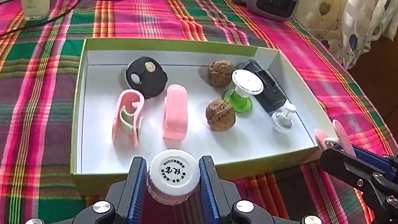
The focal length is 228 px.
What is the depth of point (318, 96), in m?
0.285
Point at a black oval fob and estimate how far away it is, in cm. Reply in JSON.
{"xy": [145, 76], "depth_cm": 21.0}
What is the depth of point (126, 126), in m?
0.176
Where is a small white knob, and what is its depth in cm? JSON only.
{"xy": [283, 117], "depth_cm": 20.9}
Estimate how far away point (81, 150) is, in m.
0.166
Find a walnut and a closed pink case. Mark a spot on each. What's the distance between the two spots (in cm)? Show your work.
Walnut: pixel (219, 114), depth ≈ 19.0 cm
Closed pink case: pixel (175, 112), depth ≈ 18.2 cm
Gap in the image plane ≈ 3.8 cm
Depth gap = 19.0 - 18.2 = 0.8 cm
Total distance = √(gap in the image plane² + depth gap²) = √(3.8² + 0.8²) = 3.9 cm
